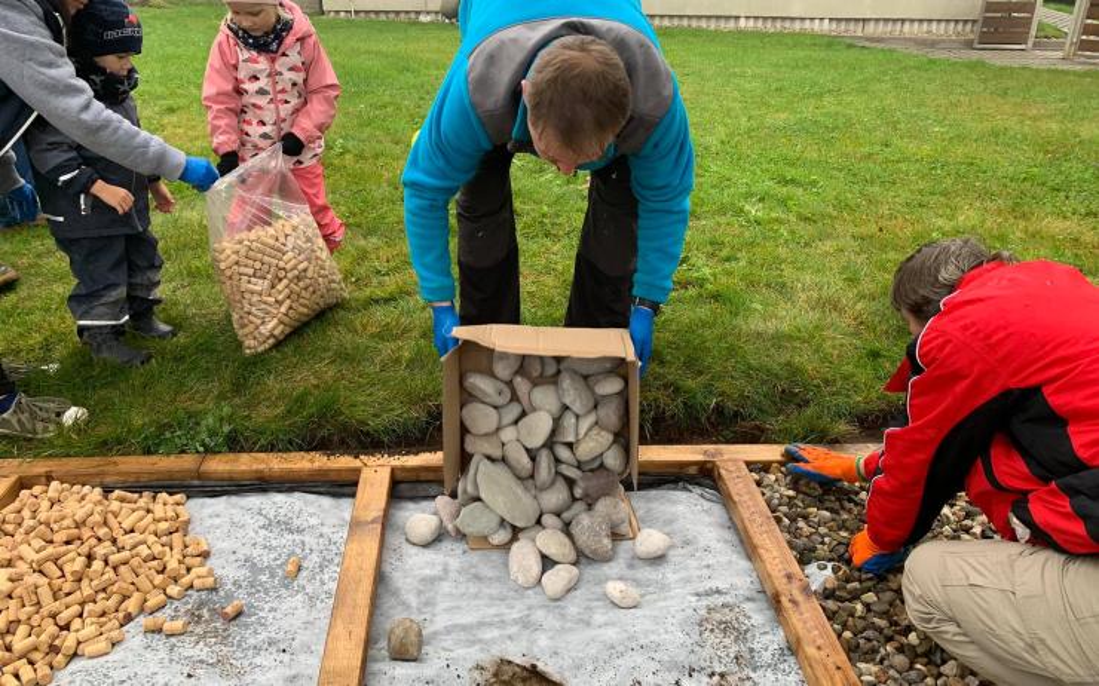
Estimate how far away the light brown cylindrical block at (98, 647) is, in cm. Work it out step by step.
Edge pixels: (79, 654), (112, 642)
Actual size ≈ 8.3 cm
Size in pixels = sqrt((112 - 79)^2 + (654 - 642)^2) = 35 px
Focal length ≈ 780 px
Depth = focal length * actual size / size in pixels = 780 * 8.3 / 35 = 185.0 cm
